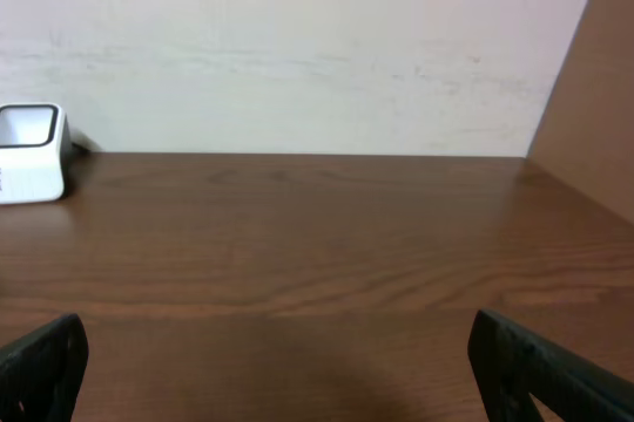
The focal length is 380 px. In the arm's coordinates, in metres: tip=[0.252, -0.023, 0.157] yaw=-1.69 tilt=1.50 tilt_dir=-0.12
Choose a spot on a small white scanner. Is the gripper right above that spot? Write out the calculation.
Small white scanner: at (22, 150)
Where the gripper would land: below the picture
Gap right in the picture: about -0.279 m
Gap up in the picture: about 0.336 m
Picture right, in the arm's axes = (cos(yaw), sin(yaw)) = (cos(-1.69), sin(-1.69)) = (-0.119, -0.993)
Picture up, in the arm's axes = (-sin(yaw), cos(yaw)) = (0.993, -0.119)
Move = gap right * picture right + gap up * picture up = -0.279 * (-0.119, -0.993) + 0.336 * (0.993, -0.119) = (0.367, 0.237) m
Target = tip + move = (0.252, -0.023) + (0.367, 0.237) = (0.619, 0.214) m
Distance to move = sqrt(0.367^2 + 0.237^2) = 0.437 m
Lined up (within 0.02 m)? 0.437 >= 0.02, so no
